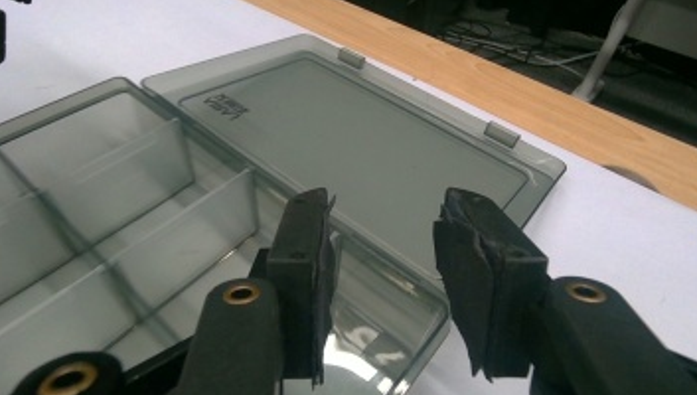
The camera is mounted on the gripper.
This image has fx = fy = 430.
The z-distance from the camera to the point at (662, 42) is 1305 millimeters.
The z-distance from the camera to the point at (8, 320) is 169 millimeters.
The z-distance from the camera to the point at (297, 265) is 71 millimeters.
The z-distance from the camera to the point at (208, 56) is 310 millimeters.
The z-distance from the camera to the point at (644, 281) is 205 millimeters.
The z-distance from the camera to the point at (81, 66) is 290 millimeters.
